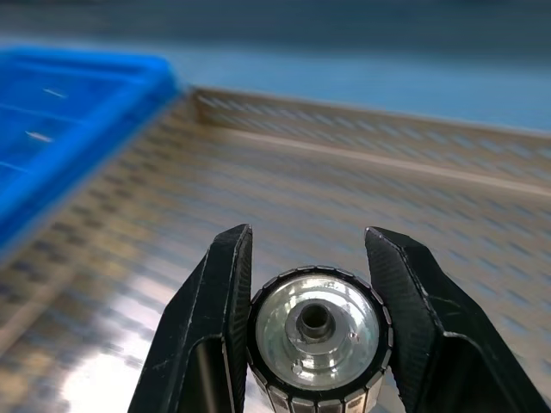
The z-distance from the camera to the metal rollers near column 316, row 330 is 7.0 centimeters.
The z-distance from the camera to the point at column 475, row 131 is 20.7 centimeters.
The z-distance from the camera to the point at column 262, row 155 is 27.8 centimeters.
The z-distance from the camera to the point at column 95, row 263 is 22.5 centimeters.
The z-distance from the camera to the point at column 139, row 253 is 23.0 centimeters.
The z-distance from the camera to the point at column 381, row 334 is 7.2 centimeters.
